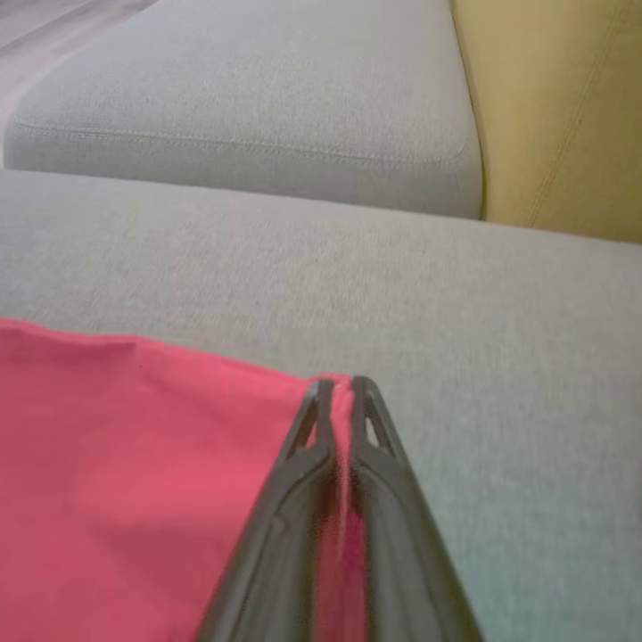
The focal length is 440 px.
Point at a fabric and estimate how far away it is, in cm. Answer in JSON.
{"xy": [274, 96], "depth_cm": 47.5}
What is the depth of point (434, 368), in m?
0.21
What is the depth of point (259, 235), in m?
0.28
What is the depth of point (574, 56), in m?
0.34
